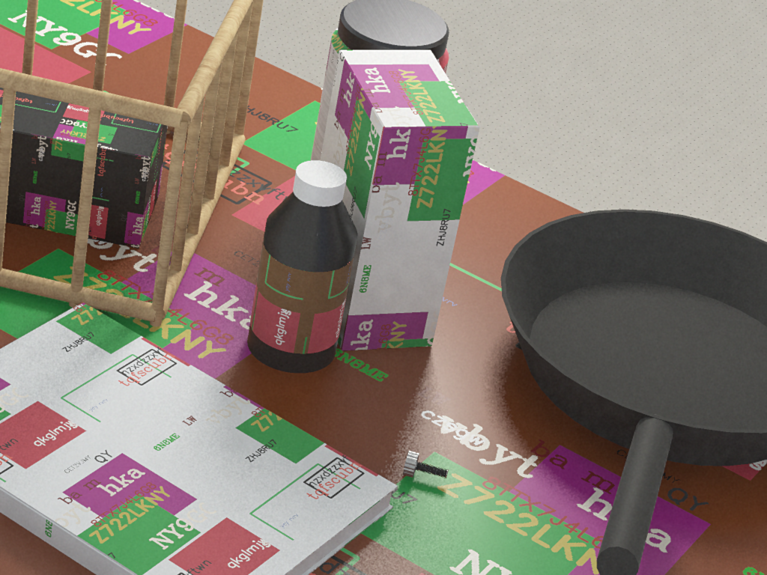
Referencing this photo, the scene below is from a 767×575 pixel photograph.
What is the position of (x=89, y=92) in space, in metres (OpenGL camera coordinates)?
(-0.170, 0.113, -1.249)

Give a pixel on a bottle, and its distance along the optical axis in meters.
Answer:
(304, 273), 1.272 meters

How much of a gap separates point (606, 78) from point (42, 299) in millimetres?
1962

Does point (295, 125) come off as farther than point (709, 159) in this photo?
No

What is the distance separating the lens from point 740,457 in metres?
1.297

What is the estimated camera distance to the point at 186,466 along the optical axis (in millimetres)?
1197

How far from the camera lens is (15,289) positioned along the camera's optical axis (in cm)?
133.0

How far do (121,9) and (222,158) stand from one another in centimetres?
25.0

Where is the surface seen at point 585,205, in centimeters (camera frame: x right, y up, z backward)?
(26.9, 10.9, -287.8)

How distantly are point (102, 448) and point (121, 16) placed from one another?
0.548 metres

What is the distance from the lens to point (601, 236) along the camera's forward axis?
56.80 inches

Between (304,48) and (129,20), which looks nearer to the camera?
(129,20)

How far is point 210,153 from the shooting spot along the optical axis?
1.419 metres

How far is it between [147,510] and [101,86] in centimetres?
44.2

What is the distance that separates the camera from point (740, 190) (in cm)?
298.1

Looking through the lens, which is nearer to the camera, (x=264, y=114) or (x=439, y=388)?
(x=439, y=388)

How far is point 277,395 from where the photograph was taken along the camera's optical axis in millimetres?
1291

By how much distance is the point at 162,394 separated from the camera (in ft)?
4.090

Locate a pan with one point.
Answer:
[646,346]
